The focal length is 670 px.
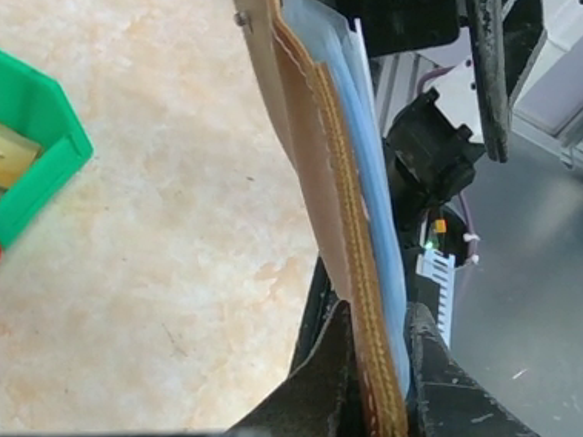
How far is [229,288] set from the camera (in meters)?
0.578

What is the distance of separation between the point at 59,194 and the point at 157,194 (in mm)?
80

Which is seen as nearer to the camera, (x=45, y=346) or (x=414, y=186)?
(x=45, y=346)

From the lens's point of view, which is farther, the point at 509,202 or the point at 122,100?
the point at 509,202

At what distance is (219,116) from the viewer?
2.287 feet

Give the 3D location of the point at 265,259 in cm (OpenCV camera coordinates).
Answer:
(-2.1, 3.7, 61.1)

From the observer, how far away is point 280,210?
65.4 cm

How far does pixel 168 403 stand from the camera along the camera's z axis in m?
0.499

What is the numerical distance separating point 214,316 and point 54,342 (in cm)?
12.1

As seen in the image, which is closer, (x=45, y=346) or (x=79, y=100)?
(x=45, y=346)

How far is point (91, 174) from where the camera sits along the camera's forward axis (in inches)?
23.45

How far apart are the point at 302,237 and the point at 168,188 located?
130mm

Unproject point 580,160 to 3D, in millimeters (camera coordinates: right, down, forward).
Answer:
(424, -85, 928)

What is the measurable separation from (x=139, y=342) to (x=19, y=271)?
0.101 metres

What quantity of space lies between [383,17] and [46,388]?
369 mm

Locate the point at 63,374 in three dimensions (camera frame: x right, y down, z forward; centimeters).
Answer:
(-15.6, 10.9, 48.5)

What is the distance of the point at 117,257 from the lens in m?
0.556

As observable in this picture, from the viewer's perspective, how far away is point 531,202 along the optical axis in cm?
82.1

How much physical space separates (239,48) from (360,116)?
0.701m

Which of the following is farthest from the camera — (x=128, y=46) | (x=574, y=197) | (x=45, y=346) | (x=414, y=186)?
(x=574, y=197)

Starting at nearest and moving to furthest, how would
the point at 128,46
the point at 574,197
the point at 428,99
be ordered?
1. the point at 428,99
2. the point at 128,46
3. the point at 574,197

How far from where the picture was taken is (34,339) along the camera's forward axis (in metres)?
0.492

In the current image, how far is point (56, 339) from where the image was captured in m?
0.498
